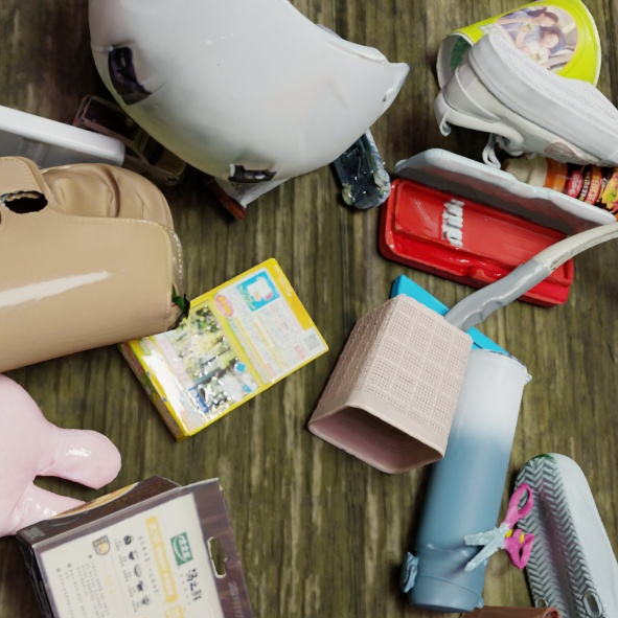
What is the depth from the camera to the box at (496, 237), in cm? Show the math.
Opposite edges: (381, 206), (574, 272)
Actual size across the line of sight ≈ 18.0 cm
Size in the image = √((574 - 381)² + (272 - 206)²) = 204 px
Focal length ≈ 960 px
Distance = focal length × actual size / size in the image = 960 × 18.0 / 204 = 84.7 cm
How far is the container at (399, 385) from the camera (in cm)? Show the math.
Opposite edges: (436, 312), (365, 463)
Actual size across the line of sight ≈ 13.4 cm
Size in the image = √((436 - 365)² + (463 - 312)²) = 167 px
Distance = focal length × actual size / size in the image = 960 × 13.4 / 167 = 77.0 cm
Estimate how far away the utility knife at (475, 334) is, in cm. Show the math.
Opposite edges: (392, 282), (513, 357)
Actual size across the line of sight ≈ 12.6 cm
Size in the image = √((513 - 392)² + (357 - 282)²) = 142 px
Distance = focal length × actual size / size in the image = 960 × 12.6 / 142 = 85.2 cm
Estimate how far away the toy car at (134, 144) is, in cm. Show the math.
Opposite edges: (79, 102), (177, 183)
Actual size across the line of sight ≈ 9.7 cm
Size in the image = √((177 - 79)² + (183 - 102)²) = 127 px
Distance = focal length × actual size / size in the image = 960 × 9.7 / 127 = 73.3 cm
